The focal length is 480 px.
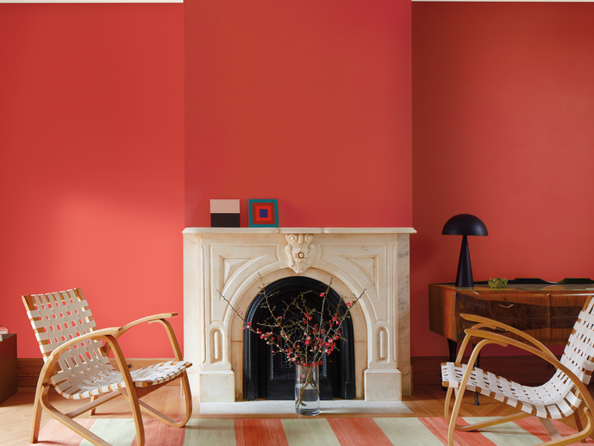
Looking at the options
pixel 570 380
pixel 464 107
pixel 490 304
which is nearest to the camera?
pixel 570 380

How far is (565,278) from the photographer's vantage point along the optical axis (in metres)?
4.03

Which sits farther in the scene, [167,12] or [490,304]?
[167,12]

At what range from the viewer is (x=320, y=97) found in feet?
11.9

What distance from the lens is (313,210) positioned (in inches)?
141

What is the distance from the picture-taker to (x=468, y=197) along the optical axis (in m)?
4.07

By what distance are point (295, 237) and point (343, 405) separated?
4.13 ft

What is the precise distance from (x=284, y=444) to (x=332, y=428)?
383mm

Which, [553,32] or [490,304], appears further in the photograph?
[553,32]

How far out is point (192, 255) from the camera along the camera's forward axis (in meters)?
3.59

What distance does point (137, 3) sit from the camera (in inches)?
163

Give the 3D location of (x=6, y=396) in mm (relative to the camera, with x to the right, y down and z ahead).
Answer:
(-2182, 1302, 3648)

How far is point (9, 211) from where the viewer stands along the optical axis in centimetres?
411

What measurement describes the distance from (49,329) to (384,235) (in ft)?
7.62

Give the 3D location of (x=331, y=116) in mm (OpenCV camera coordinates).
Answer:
(263, -807, 3613)

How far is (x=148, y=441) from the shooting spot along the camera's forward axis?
2834 mm

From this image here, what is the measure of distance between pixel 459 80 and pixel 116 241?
10.7 feet

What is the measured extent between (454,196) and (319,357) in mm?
1837

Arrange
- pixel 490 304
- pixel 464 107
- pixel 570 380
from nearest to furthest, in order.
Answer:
pixel 570 380 < pixel 490 304 < pixel 464 107

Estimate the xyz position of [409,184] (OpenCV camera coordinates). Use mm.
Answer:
(869, -299, 3634)

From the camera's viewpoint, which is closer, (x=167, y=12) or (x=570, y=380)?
(x=570, y=380)

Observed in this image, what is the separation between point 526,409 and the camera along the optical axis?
2.37 meters

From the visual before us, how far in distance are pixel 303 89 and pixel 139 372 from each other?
229cm
